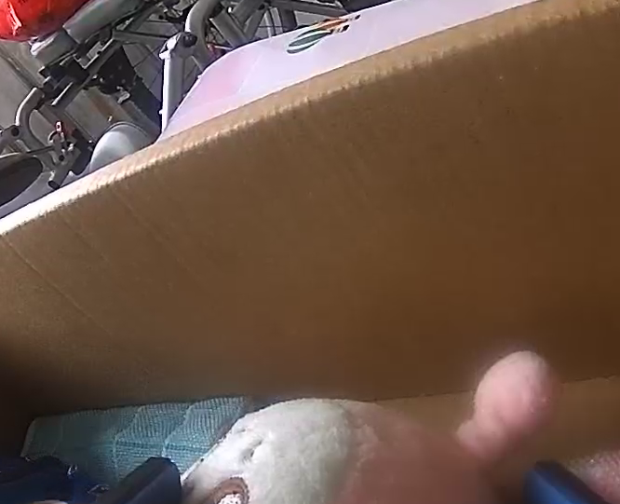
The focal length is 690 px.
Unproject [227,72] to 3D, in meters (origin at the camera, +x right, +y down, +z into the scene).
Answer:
(-0.066, -0.144, 0.539)

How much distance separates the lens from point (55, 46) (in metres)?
0.998

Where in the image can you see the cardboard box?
(437, 187)

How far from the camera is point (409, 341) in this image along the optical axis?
170mm

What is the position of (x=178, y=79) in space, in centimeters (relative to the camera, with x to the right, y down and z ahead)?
(-14.4, -18.9, 73.0)

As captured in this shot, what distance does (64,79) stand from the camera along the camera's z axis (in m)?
1.126

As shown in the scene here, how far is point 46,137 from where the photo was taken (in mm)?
1108

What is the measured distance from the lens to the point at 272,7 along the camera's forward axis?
0.849 metres

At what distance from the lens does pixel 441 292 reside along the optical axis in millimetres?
162

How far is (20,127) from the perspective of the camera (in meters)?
1.047

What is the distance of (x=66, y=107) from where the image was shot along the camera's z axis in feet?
3.686
